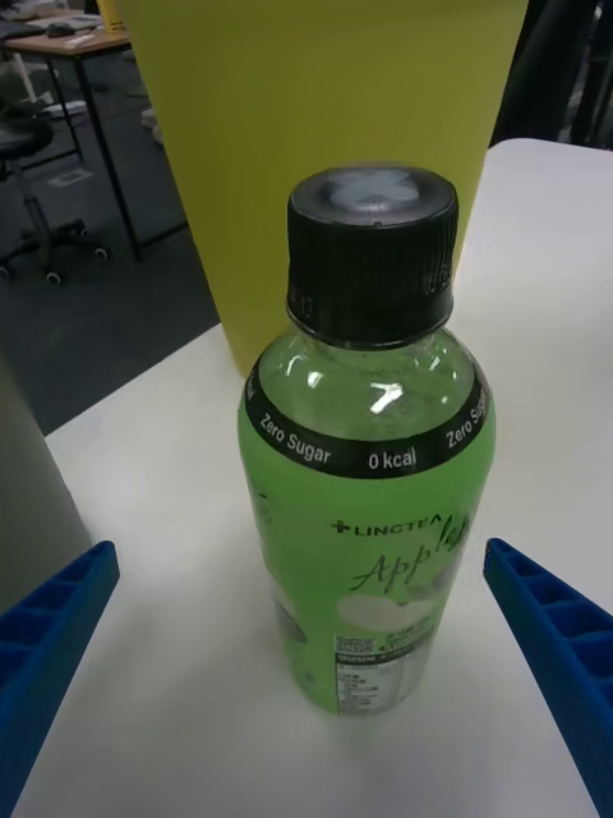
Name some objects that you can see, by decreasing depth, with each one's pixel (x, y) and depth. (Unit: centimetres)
- black computer mouse: [55, 30], 173.2 cm
- wooden desk: [41, 45], 161.7 cm
- black office chair: [551, 49], 96.9 cm
- gray cylindrical object: [42, 529], 20.2 cm
- yellow bottle: [250, 99], 20.0 cm
- green plastic bottle: [367, 428], 9.8 cm

